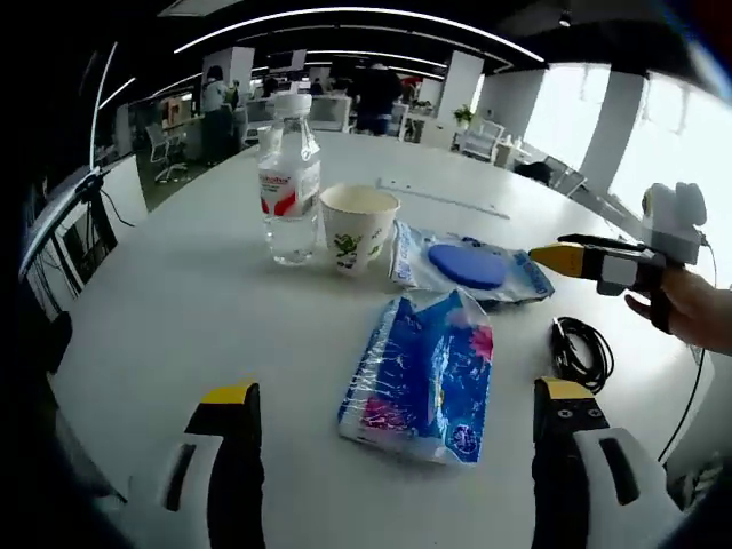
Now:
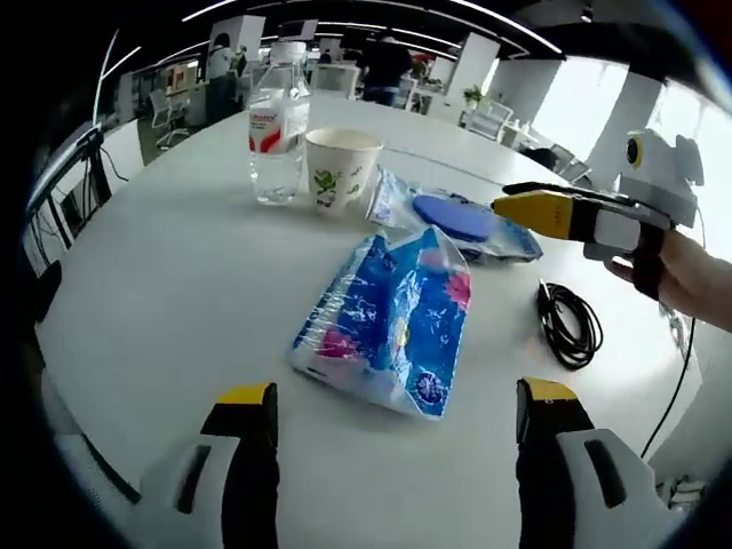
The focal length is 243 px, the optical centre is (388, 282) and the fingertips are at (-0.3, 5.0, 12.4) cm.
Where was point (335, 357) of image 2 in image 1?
[381, 423]
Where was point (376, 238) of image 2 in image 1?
[402, 300]
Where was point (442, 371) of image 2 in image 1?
[473, 421]
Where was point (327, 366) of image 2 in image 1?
[375, 433]
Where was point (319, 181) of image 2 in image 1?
[340, 244]
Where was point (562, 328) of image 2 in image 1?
[575, 361]
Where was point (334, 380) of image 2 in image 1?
[382, 444]
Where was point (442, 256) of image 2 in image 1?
[465, 314]
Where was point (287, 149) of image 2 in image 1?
[303, 211]
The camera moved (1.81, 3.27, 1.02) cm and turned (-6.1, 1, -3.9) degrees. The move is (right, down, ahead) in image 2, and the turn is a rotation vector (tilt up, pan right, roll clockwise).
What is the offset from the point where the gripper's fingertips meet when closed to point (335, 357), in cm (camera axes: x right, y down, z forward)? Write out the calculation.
Match in image 1: (381, 423)
Lens distortion: too large to triangulate
Estimated depth ~ 13.9 cm
Right of the camera ~ -3.2 cm
Down from the camera ~ 4.5 cm
From the fingertips = (right, down, depth) - fingertips = (-3.2, 4.5, 13.9) - (-0.3, 5.0, 12.4) = (-2.9, -0.5, 1.5) cm
Between the fingers? maybe
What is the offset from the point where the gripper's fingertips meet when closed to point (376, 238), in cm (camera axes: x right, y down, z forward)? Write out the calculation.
Match in image 1: (402, 300)
Lens distortion: small
With the camera's turn undone = (402, 300) rotated by (6.1, -1, 3.9) degrees = (397, 275)
Parallax in y = 275 - 238 = 37 px
Pixels from centre = 275 - 282 = -7 px
Depth = (focal length * move down - pixels from centre * move ahead) / parallax = (243 * 3.27 - (-7) * 1.02) / 37 = (794.61 - (-7.14)) / 37 = 801.75 / 37 = 21.7 cm
Right of the camera = (x - centre x) * depth / focal length = (376 - 388) * 21.7 / 243 = -1.1 cm
Down from the camera = (y - centre y) * depth / focal length = (238 - 282) * 21.7 / 243 = -3.9 cm
From the fingertips = (right, down, depth) - fingertips = (-1.1, -3.9, 21.7) - (-0.3, 5.0, 12.4) = (-0.8, -8.9, 9.3) cm
Between the fingers? no
